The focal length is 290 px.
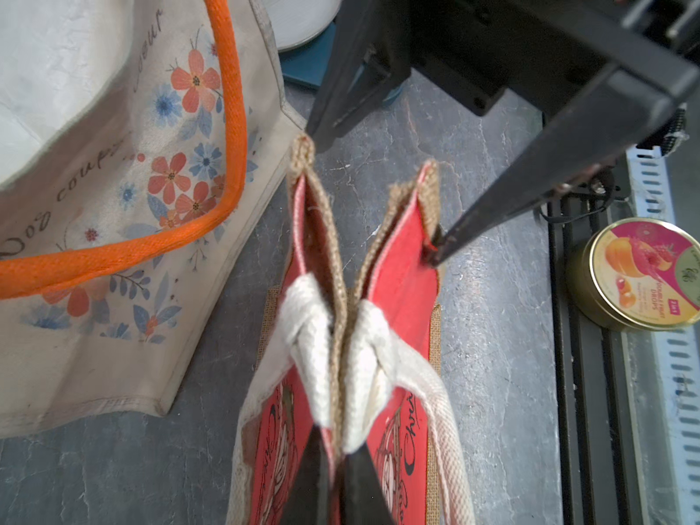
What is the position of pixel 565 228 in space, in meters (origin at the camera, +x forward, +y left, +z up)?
(0.339, -0.239, 0.036)

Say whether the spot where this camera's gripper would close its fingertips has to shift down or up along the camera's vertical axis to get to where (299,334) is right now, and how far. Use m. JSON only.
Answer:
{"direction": "up", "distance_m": 0.033}

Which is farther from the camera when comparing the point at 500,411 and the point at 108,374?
the point at 500,411

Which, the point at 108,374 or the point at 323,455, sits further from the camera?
the point at 108,374

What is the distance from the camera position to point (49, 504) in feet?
0.847

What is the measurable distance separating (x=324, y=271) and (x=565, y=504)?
0.337 m

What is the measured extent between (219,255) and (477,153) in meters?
0.321

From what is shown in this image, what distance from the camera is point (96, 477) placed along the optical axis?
26.4 cm

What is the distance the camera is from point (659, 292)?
27.3cm

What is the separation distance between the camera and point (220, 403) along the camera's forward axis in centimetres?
28.4

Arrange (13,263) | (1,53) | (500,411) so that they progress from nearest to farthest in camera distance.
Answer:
(13,263)
(1,53)
(500,411)

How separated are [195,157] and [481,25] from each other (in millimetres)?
236

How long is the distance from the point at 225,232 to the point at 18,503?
0.305 metres

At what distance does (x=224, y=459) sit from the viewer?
0.270 m

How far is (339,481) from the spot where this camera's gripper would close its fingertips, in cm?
2.4

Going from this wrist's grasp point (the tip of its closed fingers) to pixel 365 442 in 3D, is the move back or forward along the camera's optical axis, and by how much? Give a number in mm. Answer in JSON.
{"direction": "back", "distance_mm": 18}

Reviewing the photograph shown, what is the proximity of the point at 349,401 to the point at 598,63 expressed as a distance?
121 mm

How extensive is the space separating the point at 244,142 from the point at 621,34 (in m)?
0.204

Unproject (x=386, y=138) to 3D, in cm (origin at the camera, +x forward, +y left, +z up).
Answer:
(36.5, -4.4, 14.3)

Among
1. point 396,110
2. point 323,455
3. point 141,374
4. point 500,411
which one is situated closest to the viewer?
point 323,455

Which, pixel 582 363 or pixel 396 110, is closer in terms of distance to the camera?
pixel 582 363

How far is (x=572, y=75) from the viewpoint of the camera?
0.343 ft

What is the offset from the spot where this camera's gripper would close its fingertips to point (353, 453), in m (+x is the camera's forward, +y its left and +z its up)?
(-0.021, -0.005, 0.006)

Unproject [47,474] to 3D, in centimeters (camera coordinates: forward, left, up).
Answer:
(26.4, 29.0, -19.0)

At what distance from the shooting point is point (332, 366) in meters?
0.075

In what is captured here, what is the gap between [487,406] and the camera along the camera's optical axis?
0.945ft

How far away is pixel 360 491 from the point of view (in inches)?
2.50
